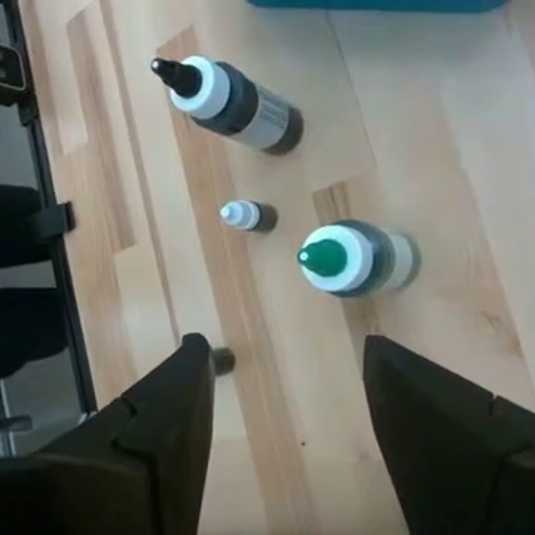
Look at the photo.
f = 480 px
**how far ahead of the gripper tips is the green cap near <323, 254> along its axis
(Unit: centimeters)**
About 8.6 centimeters.

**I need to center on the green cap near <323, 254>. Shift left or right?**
Right.

